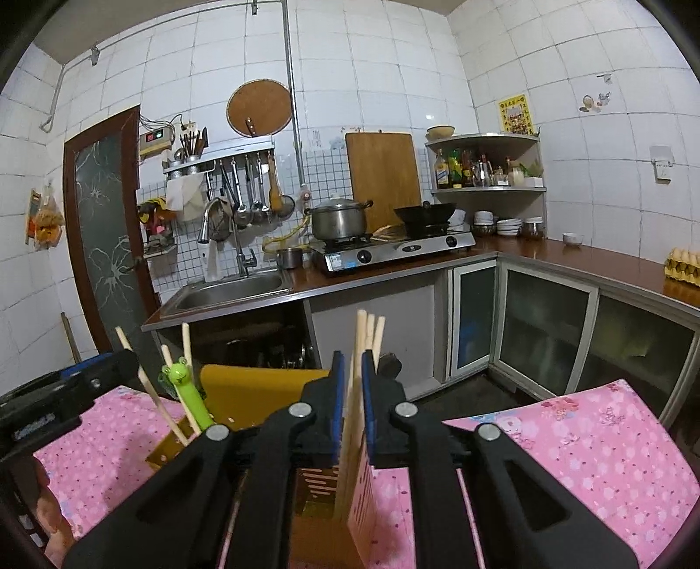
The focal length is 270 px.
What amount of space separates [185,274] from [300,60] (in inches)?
55.90

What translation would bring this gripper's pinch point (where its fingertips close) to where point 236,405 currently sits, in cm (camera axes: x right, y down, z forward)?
(-8.7, 5.3, 4.8)

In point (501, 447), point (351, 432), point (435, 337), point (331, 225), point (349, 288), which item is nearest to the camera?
point (501, 447)

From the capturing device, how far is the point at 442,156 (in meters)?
1.50

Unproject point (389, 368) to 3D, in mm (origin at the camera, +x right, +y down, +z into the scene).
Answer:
(175, 367, 1177)

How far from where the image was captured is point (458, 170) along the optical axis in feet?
4.70

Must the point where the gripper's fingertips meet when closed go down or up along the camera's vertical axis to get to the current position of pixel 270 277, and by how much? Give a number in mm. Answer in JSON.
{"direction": "up", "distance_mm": 80}

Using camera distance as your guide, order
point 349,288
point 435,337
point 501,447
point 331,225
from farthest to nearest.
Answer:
point 435,337 > point 331,225 > point 349,288 > point 501,447

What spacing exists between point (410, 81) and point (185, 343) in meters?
1.94

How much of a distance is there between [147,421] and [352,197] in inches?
55.54

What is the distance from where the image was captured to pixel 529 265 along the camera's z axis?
0.97 metres

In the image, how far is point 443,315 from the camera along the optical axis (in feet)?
3.80

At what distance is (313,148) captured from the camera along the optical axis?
1.33 meters

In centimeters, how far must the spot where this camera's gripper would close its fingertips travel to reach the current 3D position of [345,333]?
92.6

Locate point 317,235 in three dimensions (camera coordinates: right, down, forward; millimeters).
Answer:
(-145, -225, 1150)

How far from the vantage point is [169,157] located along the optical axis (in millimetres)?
1052

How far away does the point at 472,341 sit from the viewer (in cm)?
124.7

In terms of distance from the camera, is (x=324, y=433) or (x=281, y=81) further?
(x=281, y=81)

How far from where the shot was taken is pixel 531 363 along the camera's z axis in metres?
1.07

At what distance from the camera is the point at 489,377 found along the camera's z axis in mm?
1330

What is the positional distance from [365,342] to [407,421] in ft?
0.23

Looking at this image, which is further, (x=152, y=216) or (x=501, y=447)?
(x=152, y=216)

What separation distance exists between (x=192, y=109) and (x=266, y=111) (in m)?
0.44

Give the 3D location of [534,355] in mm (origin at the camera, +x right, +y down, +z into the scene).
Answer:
(882, 328, 1043)

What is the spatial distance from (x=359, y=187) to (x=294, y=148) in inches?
16.78

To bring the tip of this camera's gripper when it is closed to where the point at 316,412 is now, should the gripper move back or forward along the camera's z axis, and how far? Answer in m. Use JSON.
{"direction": "back", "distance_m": 0.052}

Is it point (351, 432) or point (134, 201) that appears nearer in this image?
point (351, 432)
